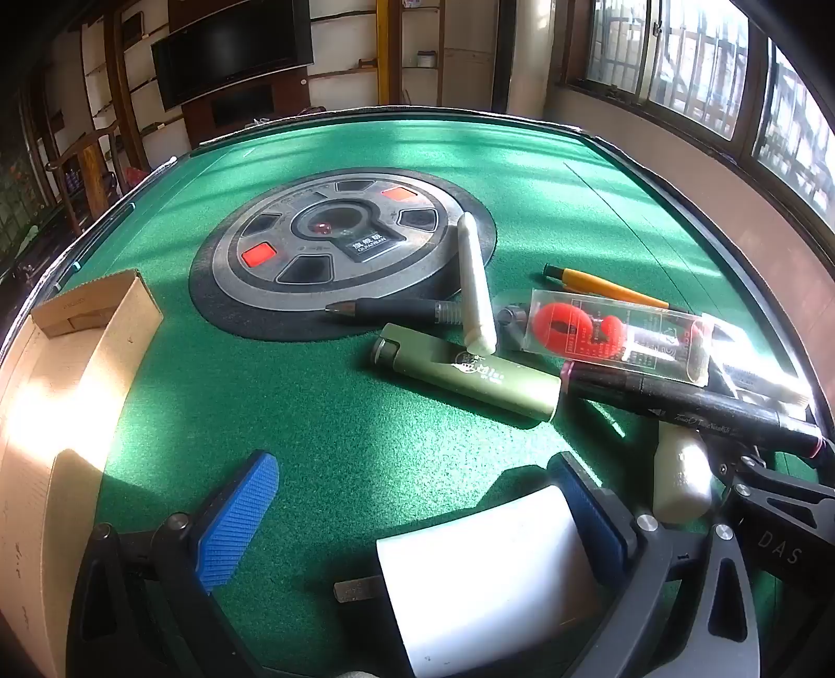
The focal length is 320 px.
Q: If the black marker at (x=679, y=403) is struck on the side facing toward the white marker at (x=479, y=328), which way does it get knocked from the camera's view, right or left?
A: right
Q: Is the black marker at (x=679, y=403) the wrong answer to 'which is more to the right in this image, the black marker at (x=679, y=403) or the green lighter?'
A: no
